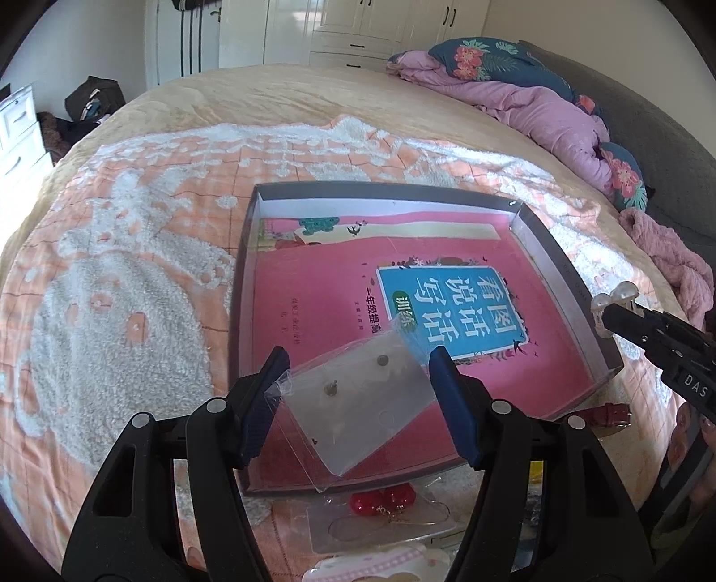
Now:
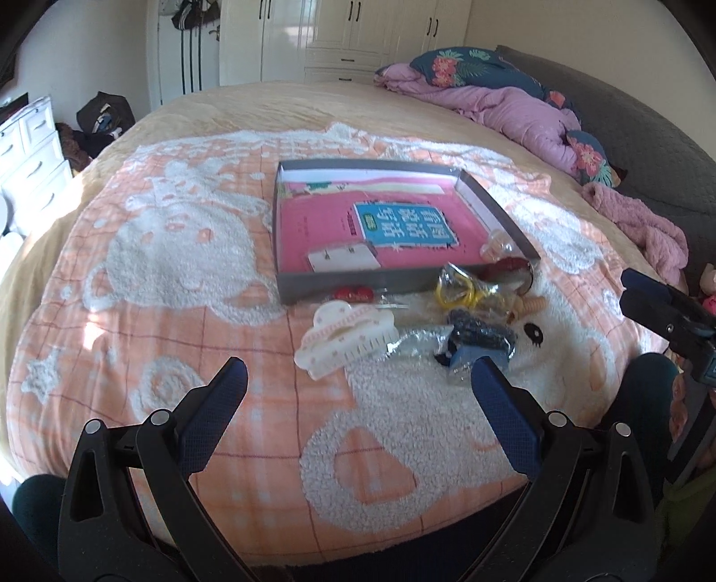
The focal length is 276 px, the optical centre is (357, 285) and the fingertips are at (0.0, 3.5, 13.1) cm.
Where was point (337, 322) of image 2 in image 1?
[358, 569]
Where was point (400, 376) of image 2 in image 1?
out of view
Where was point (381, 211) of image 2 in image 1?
[422, 284]
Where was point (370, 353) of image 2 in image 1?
out of view
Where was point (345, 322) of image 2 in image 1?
[373, 571]
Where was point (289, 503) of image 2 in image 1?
out of view
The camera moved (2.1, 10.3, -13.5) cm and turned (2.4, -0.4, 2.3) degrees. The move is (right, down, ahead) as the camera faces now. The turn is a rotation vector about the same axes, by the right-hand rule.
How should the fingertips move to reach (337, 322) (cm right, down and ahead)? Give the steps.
Same point in image 1: (358, 569)
Lens distortion: too large to triangulate
Estimated depth ~ 20.3 cm
Right of the camera = (x - centre x) * depth / focal length = (337 - 357) * 20.3 / 276 = -1.5 cm
Down from the camera = (y - centre y) * depth / focal length = (322 - 285) * 20.3 / 276 = 2.7 cm
Offset = (right, down, depth) - fingertips = (-1.5, 2.7, 20.3) - (0.0, 3.5, 13.1) = (-1.5, -0.8, 7.2) cm
If I closed now, would that point be between the fingertips? no
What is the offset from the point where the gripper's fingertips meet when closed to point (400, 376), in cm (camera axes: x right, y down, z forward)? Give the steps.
Same point in image 1: out of view, so can't triangulate
Estimated depth ~ 20.7 cm
Right of the camera ~ 3.4 cm
Down from the camera ~ 7.2 cm
Offset = (right, down, depth) - fingertips = (3.4, 7.2, 20.7) - (0.0, 3.5, 13.1) = (3.4, 3.7, 7.6) cm
If I closed now, would that point be between the fingertips? no
